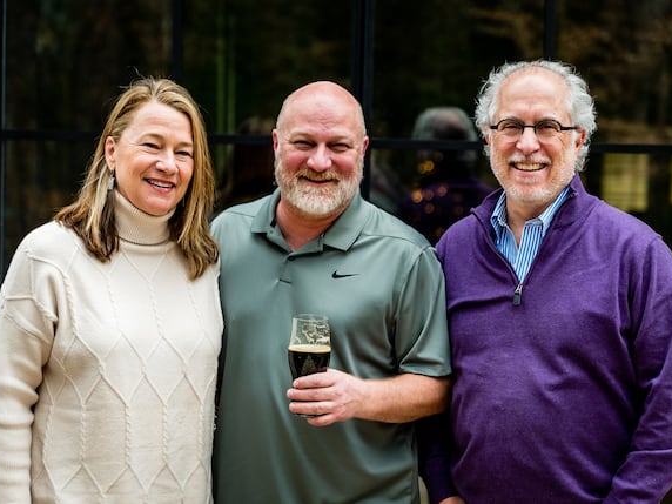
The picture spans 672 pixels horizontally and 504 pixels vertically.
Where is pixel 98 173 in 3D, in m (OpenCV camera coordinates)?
(-0.64, -0.21, 2.67)

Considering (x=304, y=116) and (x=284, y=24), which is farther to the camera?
(x=284, y=24)

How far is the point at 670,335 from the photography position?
2443 mm

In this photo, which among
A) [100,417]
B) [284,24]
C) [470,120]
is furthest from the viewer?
[284,24]

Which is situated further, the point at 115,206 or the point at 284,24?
the point at 284,24

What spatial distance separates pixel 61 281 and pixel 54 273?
3cm

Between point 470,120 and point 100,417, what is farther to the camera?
point 470,120

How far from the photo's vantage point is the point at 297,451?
107 inches

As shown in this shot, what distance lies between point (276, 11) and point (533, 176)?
5.41m

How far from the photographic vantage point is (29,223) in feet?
20.4

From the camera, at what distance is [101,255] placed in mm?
2548

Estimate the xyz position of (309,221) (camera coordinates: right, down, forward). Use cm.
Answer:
(-8, -9, 284)

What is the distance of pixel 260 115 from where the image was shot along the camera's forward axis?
739 cm

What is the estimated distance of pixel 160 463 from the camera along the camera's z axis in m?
2.56

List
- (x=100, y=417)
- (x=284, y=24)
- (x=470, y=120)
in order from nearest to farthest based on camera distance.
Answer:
(x=100, y=417) → (x=470, y=120) → (x=284, y=24)

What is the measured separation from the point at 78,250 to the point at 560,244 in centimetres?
126

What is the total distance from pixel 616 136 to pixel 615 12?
858 millimetres

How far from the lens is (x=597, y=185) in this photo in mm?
5883

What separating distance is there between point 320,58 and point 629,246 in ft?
17.8

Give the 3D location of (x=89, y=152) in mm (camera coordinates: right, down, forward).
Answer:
(-1738, -705, 6989)

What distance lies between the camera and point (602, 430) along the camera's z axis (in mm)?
2524

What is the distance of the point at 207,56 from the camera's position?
7.84 m

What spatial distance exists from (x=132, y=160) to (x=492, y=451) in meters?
1.21
